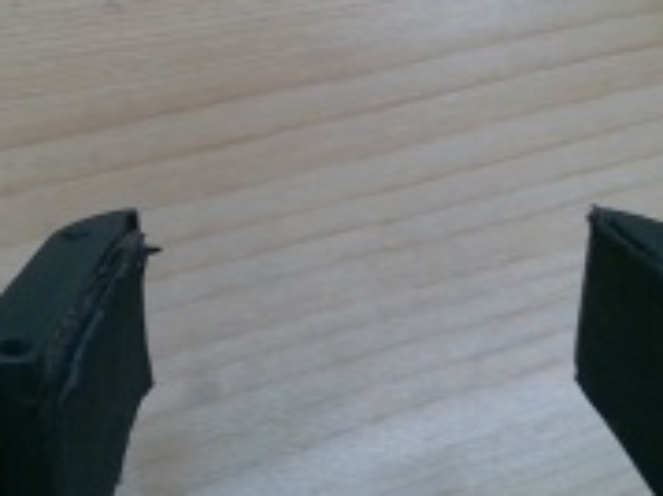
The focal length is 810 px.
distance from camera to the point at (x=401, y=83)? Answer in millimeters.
Close to 179 mm.
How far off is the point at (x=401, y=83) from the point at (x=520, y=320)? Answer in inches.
2.3 in
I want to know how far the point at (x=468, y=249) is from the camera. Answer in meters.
I'd estimate 0.159 m.
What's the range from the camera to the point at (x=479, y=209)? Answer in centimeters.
It's 16.4 cm away.
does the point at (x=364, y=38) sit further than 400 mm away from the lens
no
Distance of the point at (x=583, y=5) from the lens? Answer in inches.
I'd say 7.8 in.
